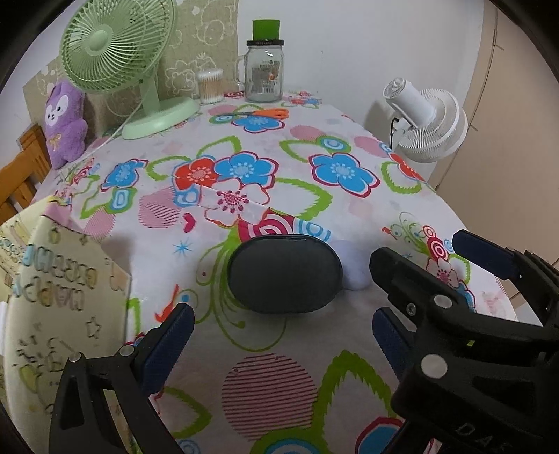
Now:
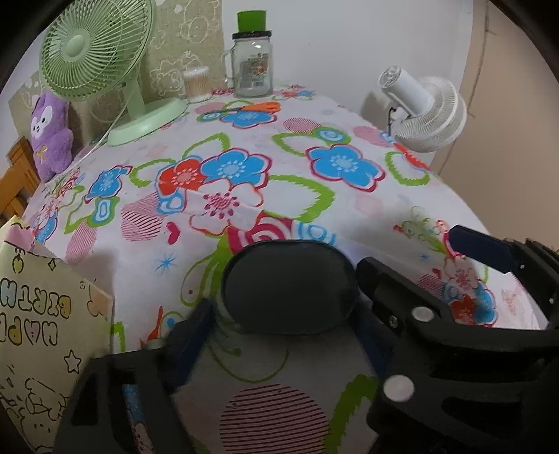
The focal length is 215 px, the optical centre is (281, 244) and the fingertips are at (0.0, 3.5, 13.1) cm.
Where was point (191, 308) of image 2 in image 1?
[205, 287]
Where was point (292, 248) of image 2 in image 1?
[289, 241]
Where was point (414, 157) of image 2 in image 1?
[409, 168]
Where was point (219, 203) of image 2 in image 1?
[231, 200]
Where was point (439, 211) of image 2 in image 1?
[427, 217]
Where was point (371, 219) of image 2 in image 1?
[363, 221]
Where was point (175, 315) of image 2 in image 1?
[190, 292]
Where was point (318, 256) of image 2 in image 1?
[312, 249]
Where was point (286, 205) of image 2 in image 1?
[289, 204]
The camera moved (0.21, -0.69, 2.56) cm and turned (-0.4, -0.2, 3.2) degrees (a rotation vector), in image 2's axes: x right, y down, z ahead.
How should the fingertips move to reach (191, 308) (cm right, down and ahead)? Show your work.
Match in image 1: (205, 287)
Lens distortion: too large to triangulate
Depth by eye ≈ 11.9 cm
Right of the camera ≈ -5.5 cm
Down from the camera ≈ 3.9 cm
From the fingertips = (right, down, depth) − fingertips = (-5.5, 3.9, 11.9) − (0.0, 3.5, 13.1) = (-5.5, 0.4, -1.2) cm
If I closed now, would that point be between the fingertips? no
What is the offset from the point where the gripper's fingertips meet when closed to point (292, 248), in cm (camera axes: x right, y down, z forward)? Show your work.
Match in image 1: (289, 241)
Lens distortion: small
Corrected for the turn = (289, 241) rotated by (0.4, 0.2, -3.2) degrees = (290, 239)
Parallax in y = 239 − 248 = -9 px, too small to triangulate
Depth by eye ≈ 11.7 cm
Right of the camera = (x − centre x) × depth ÷ focal length = (292 − 281) × 11.7 ÷ 215 = 0.6 cm
Down from the camera = (y − centre y) × depth ÷ focal length = (248 − 244) × 11.7 ÷ 215 = 0.2 cm
From the fingertips = (right, down, depth) − fingertips = (0.6, 0.2, 11.7) − (0.0, 3.5, 13.1) = (0.6, -3.3, -1.4) cm
If I closed now, would that point be between the fingertips? no
